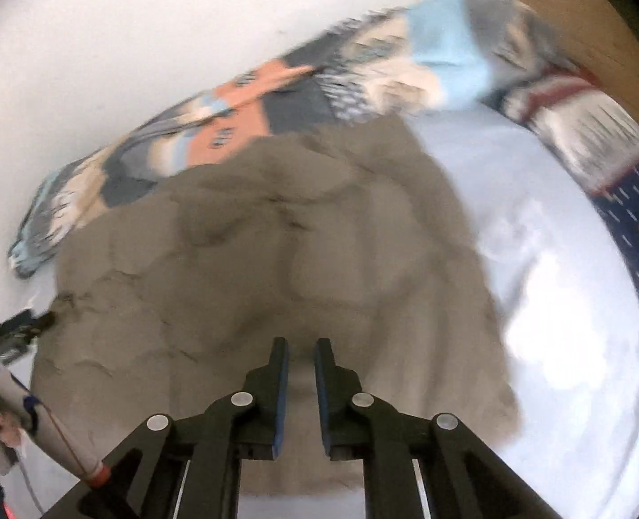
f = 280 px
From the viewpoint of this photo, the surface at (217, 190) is 20.8 centimetres away.
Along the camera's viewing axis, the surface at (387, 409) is 7.0 centimetres out.
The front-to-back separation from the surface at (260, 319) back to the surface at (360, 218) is 3.3 centimetres.
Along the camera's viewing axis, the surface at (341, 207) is 19.2 centimetres out.
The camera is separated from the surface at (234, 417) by 6.4 centimetres.
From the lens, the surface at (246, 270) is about 16.7 centimetres away.
